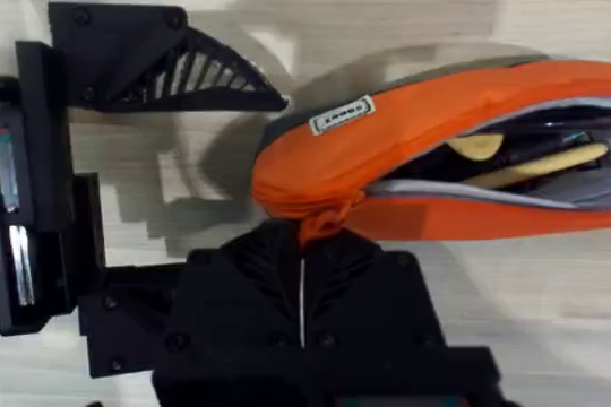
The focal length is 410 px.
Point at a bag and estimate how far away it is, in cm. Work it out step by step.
Position in the image: (337, 150)
Opposite edges: (448, 75), (463, 238)
Span in the image = sqrt((463 - 448)^2 + (238 - 75)^2) = 164 px
Actual span ≈ 8.5 cm
Depth = focal length * actual span / span in the image = 410 * 8.5 / 164 = 21.2 cm
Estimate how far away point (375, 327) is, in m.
0.136
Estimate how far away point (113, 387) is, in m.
0.343
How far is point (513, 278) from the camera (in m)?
0.313
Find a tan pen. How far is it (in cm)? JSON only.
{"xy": [559, 162], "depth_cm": 23.9}
